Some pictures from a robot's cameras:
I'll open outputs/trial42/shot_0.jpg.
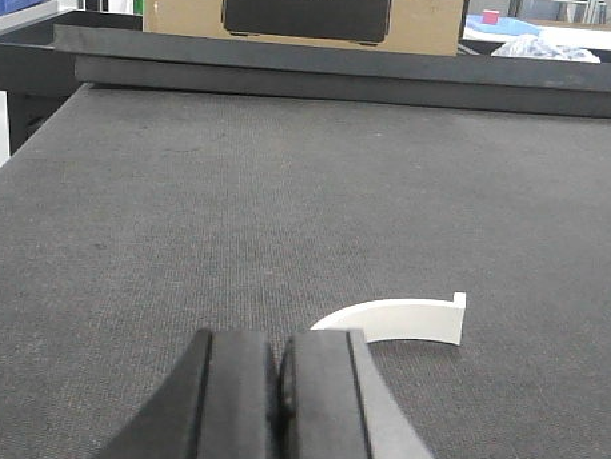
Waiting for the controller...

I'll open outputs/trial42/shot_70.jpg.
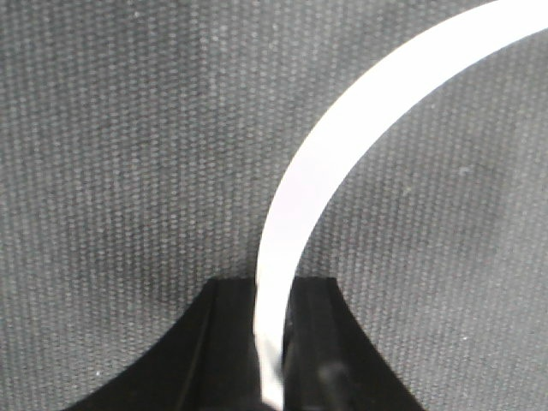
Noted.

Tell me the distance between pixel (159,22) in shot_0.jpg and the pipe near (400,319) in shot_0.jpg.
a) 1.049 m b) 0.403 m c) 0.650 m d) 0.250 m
c) 0.650 m
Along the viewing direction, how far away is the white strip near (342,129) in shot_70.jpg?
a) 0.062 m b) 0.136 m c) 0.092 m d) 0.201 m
c) 0.092 m
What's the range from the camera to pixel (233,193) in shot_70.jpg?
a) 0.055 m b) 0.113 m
b) 0.113 m
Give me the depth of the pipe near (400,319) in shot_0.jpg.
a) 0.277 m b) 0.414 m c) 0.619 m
b) 0.414 m
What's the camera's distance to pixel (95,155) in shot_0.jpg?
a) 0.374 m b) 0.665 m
b) 0.665 m
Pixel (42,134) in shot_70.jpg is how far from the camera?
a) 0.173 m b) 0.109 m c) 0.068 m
b) 0.109 m
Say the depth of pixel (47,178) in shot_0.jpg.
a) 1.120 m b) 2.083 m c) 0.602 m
c) 0.602 m
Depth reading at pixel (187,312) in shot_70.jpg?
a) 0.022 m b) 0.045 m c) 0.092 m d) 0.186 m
c) 0.092 m
